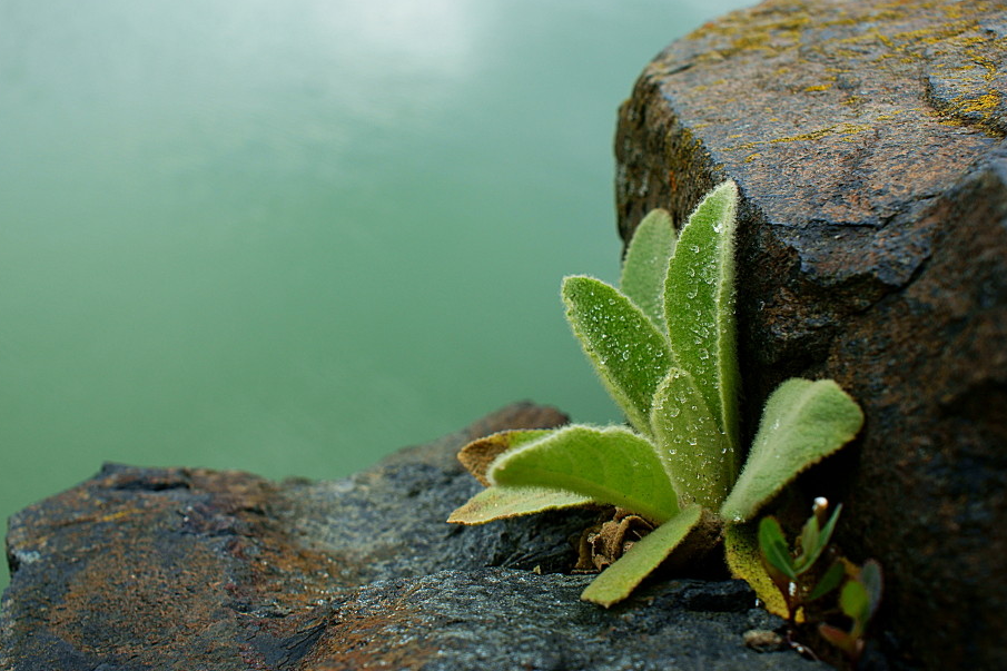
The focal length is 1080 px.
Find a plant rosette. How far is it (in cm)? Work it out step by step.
Location: (665, 412)
Edges: (605, 605), (732, 181)
Apparent size = sqrt((732 - 605)^2 + (605 - 181)^2) = 443 px
Actual size ≈ 17.7 cm
Distance from the camera = focal length * actual size / apparent size = 1080 * 17.7 / 443 = 43.2 cm
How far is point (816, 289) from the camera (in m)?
0.40
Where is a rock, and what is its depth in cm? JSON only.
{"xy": [351, 598], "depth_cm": 46.2}
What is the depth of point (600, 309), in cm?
46.8
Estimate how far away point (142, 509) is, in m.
0.56
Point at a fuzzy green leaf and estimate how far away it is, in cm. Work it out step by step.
Location: (707, 304)
Edges: (704, 197), (731, 449)
Apparent size = sqrt((731 - 704)^2 + (449 - 197)^2) = 253 px
Actual size ≈ 10.4 cm
Distance from the camera = focal length * actual size / apparent size = 1080 * 10.4 / 253 = 44.4 cm
